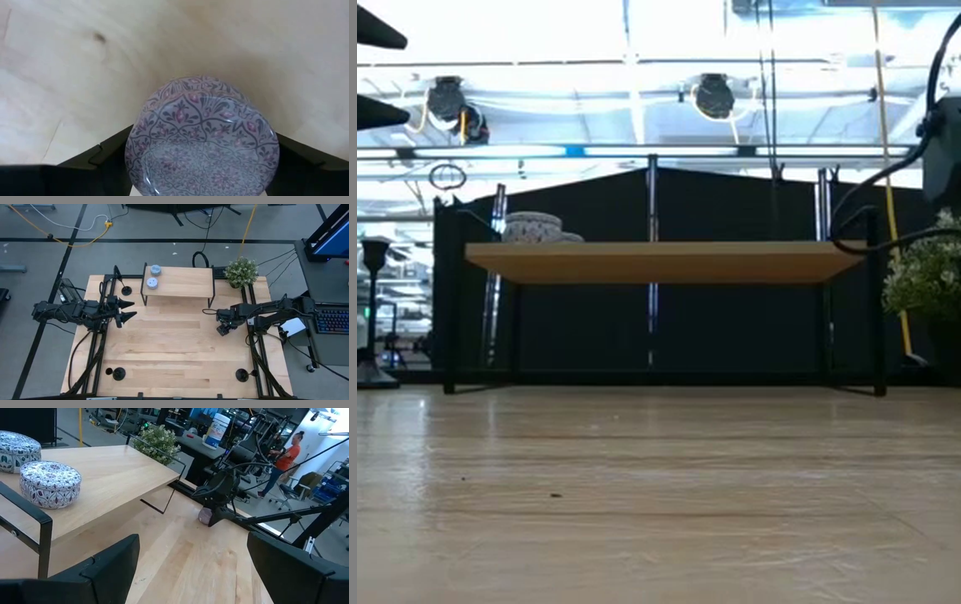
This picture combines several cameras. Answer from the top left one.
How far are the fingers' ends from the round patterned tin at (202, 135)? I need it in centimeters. 4.6
